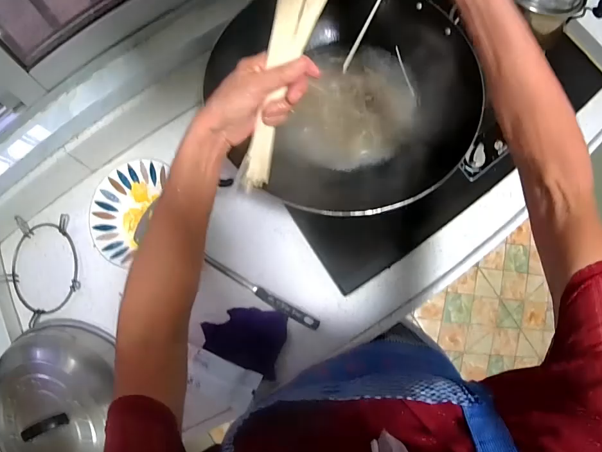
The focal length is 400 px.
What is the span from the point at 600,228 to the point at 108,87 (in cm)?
73.8

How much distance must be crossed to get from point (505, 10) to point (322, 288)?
0.503 m

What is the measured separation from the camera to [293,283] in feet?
2.175

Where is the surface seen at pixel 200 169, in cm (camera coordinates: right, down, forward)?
(-9.4, -5.1, 35.8)

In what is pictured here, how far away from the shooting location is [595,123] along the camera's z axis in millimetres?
661

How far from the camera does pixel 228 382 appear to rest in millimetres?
587

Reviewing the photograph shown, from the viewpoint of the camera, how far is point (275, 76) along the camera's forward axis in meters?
0.354

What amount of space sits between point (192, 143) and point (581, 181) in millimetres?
346

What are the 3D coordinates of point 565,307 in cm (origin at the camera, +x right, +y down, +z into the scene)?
(18.7, 6.6, 23.5)

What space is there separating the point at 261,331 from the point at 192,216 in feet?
1.139

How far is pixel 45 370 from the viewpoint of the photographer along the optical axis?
586 millimetres

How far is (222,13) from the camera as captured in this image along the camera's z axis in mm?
629

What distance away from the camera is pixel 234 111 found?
0.352 m

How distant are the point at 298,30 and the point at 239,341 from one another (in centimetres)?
49.5

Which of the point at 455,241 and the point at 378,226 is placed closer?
the point at 455,241

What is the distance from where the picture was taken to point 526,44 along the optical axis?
262 mm

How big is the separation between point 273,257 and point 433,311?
0.874m

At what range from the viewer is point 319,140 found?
2.010 ft

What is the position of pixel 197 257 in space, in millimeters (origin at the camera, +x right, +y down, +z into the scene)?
(-97, 32, 368)
